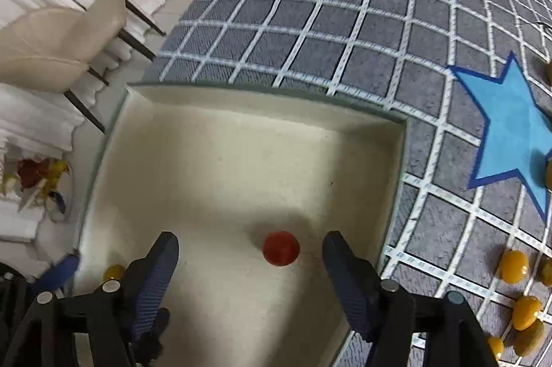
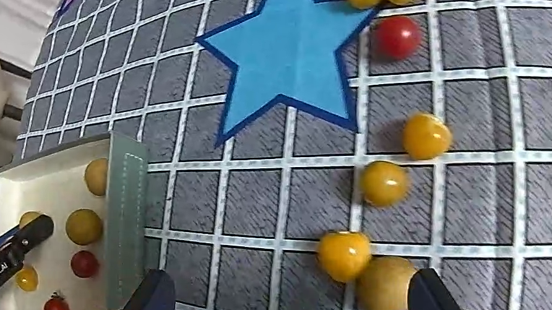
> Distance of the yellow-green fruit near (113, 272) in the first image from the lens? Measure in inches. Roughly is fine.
About 7 in
